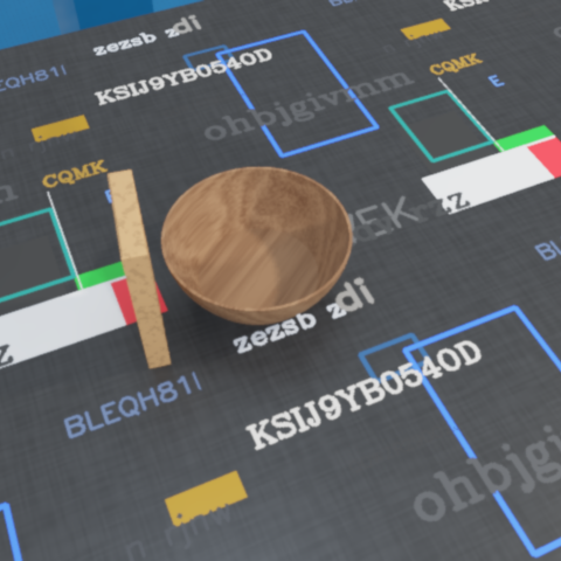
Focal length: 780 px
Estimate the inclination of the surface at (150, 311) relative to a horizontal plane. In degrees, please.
90
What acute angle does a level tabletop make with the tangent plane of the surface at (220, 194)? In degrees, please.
69
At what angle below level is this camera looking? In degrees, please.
52
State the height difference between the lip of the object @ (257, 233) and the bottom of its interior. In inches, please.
1
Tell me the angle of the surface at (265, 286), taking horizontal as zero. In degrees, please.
0
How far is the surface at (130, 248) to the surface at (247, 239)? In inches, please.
4
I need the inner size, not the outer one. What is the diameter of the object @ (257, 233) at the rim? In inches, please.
3
